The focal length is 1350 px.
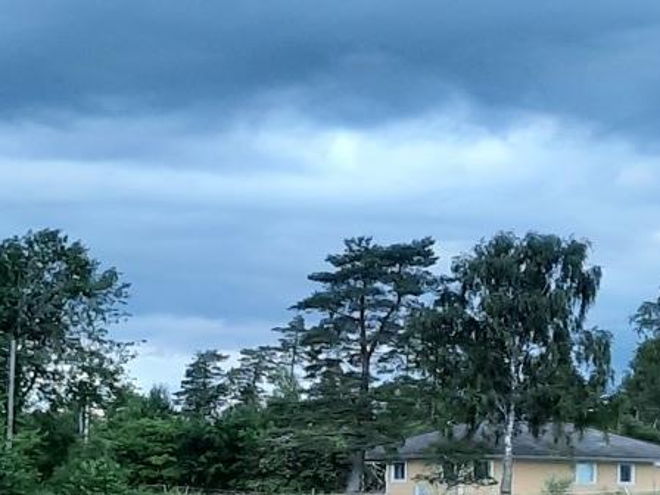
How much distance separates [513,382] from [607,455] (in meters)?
11.6

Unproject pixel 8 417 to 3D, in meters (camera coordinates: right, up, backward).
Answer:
(-14.74, -7.81, -61.86)

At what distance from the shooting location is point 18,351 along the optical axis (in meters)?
65.2

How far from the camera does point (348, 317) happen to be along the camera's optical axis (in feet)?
214

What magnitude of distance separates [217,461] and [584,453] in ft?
59.3

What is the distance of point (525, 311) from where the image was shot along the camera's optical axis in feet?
170

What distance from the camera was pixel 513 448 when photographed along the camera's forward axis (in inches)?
2264

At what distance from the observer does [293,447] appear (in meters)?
62.5

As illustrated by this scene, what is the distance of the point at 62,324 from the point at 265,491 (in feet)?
42.1

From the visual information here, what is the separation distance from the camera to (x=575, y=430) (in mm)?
54781

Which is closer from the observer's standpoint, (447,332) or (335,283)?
(447,332)

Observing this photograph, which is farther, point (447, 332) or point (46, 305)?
point (46, 305)

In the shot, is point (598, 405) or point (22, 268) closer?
point (598, 405)

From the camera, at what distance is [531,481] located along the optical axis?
60.1 metres

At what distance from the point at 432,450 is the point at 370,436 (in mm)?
6577

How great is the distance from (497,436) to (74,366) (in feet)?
74.5

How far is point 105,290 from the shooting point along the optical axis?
66.9 meters

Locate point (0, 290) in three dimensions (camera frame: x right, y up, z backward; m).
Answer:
(-15.75, -2.11, -65.03)

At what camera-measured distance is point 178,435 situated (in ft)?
219

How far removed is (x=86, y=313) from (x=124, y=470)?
49.1 ft

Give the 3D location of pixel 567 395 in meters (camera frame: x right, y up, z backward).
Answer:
(9.20, -5.72, -51.81)
